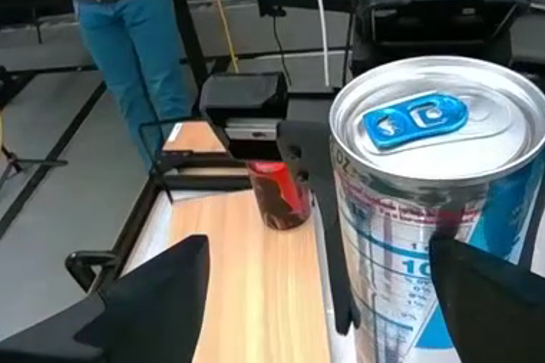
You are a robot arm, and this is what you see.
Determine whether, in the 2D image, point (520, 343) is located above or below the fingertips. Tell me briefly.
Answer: Point (520, 343) appears below the fingertips in the 2D image.
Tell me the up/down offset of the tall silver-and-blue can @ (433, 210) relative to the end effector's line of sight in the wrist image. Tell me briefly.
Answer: Jog 0.01 m up.
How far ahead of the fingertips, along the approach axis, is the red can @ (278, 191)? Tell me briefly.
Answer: About 0.40 m along the axis.
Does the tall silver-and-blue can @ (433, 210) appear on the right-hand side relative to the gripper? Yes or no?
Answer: Yes.
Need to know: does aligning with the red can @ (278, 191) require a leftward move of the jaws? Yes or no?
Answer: Yes.
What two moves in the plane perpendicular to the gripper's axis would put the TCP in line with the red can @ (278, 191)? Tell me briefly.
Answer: You'd move 0.01 m left and 0.15 m down.
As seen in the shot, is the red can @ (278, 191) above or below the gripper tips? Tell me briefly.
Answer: The red can @ (278, 191) appears above the gripper tips in the shot.
